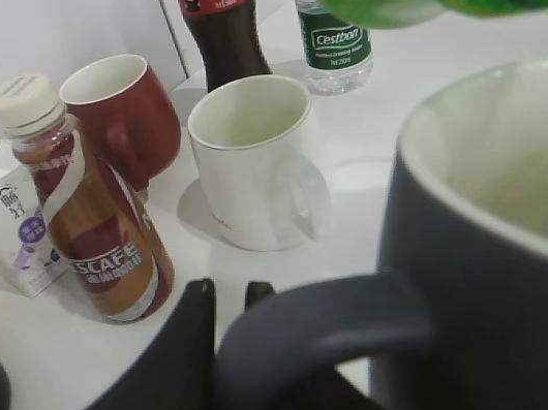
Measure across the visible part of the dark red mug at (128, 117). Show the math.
Real span ≈ 11.3 cm
Edge pixels: (92, 63), (164, 169)
Apparent span = √((164 − 92)² + (169 − 63)²) = 128 px
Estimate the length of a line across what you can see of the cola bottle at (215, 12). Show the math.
Real span ≈ 5.7 cm
Edge pixels: (186, 22), (254, 1)
Apparent span = √((254 − 186)² + (22 − 1)²) = 71 px
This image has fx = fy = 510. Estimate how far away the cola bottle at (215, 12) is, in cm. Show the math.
Distance = focal length × real span ÷ apparent span = 510 × 5.7 ÷ 71 = 40.9 cm
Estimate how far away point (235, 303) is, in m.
0.315
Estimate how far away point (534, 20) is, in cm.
47.2
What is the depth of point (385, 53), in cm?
49.9
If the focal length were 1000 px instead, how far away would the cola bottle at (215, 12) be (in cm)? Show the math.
Distance = focal length × real span ÷ apparent span = 1000 × 5.7 ÷ 71 = 80.3 cm
